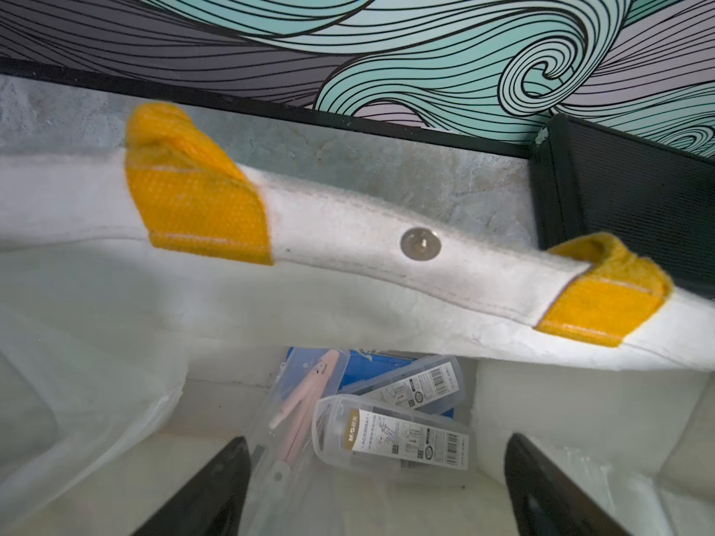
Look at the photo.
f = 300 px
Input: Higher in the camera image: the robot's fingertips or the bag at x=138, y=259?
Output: The bag at x=138, y=259.
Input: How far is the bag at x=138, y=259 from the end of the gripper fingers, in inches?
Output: 4.0 inches.
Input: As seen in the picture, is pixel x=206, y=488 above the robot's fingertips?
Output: No.
